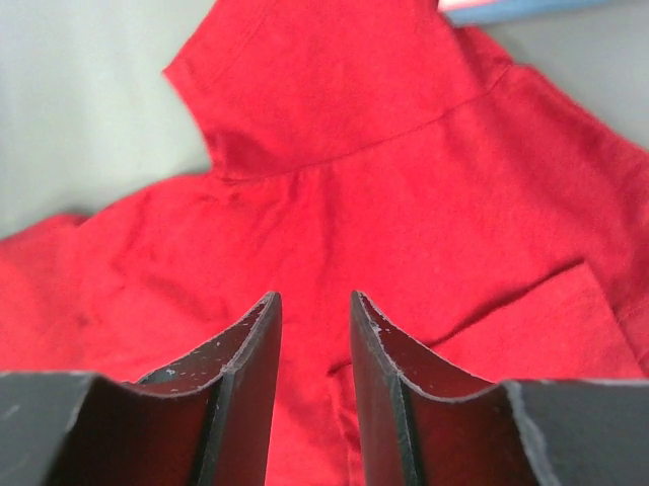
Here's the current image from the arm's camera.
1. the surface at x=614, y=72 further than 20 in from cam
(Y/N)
N
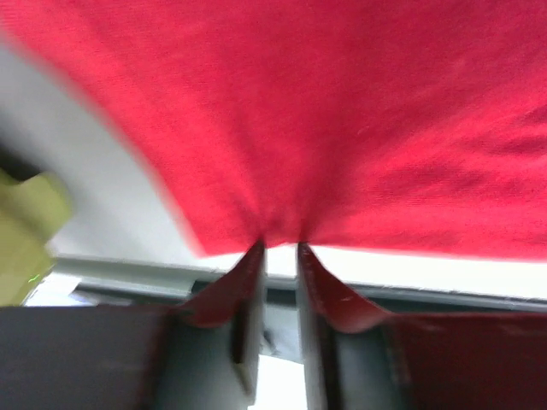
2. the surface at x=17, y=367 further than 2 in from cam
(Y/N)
N
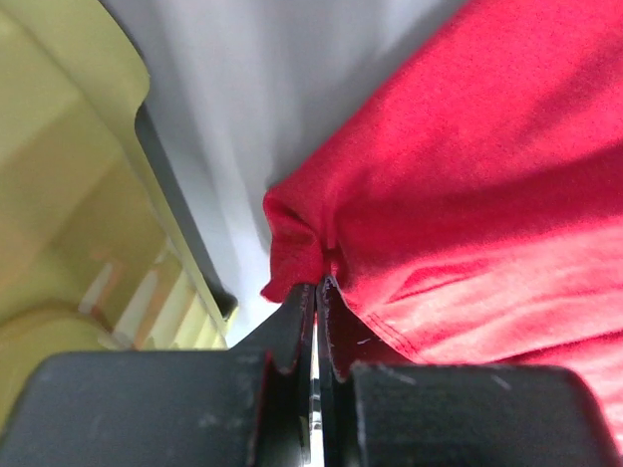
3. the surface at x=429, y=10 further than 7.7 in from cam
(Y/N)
N
